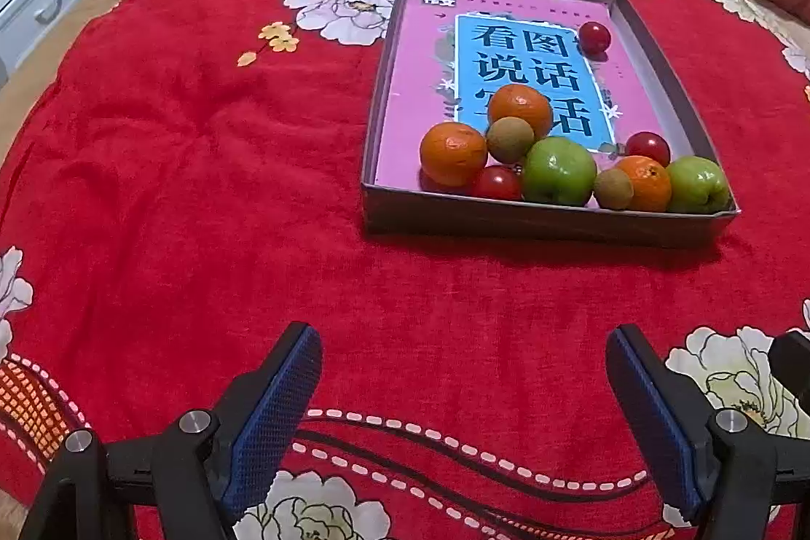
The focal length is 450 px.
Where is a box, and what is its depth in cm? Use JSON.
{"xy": [470, 28], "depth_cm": 38.0}
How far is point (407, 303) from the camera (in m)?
0.222
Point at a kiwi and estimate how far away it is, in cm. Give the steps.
Location: (511, 137)
Edge pixels: (494, 157), (523, 119)
Size in the image = √((523 - 494)² + (157 - 119)²) = 48 px
Actual size ≈ 2.8 cm
Distance = focal length · actual size / size in the image = 450 · 2.8 / 48 = 26.2 cm
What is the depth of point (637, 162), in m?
0.247
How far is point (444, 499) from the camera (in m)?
0.167
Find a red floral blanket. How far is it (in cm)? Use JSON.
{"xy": [175, 206], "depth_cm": 23.0}
